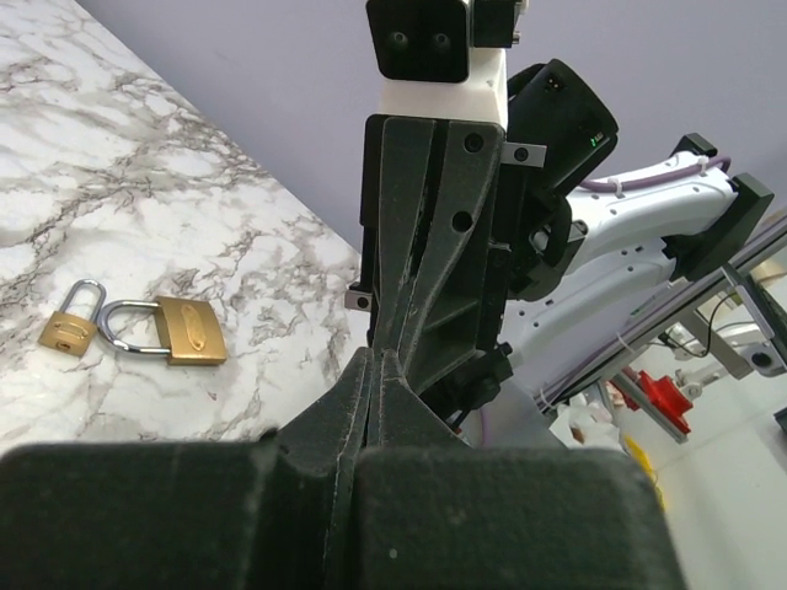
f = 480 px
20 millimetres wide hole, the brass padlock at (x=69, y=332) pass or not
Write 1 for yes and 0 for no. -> 0
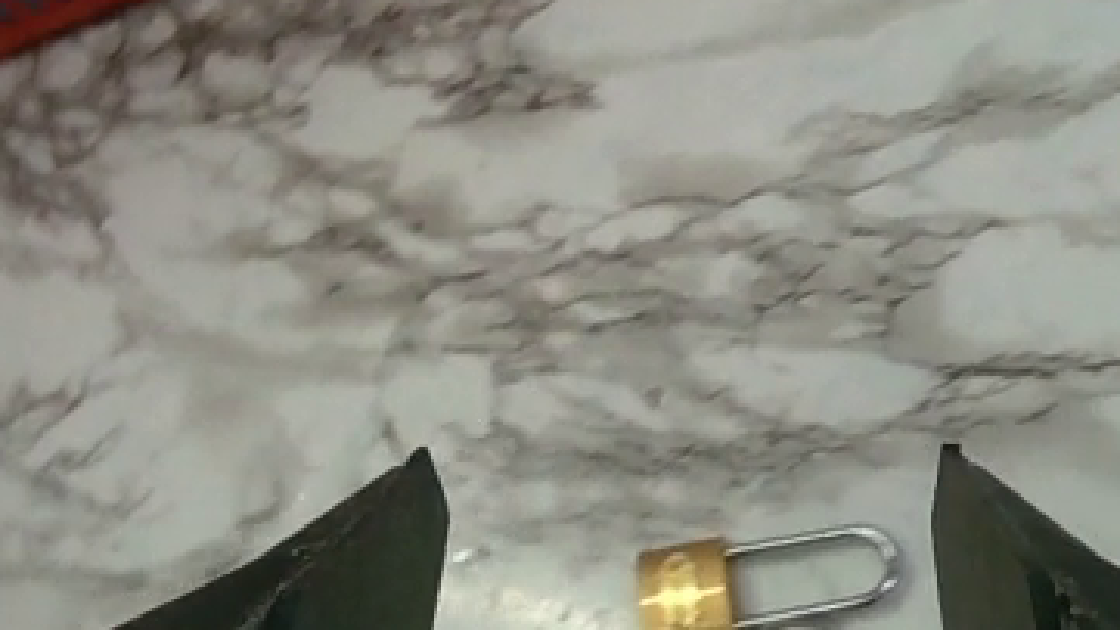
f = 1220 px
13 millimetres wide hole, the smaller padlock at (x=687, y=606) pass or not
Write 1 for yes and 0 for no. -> 0
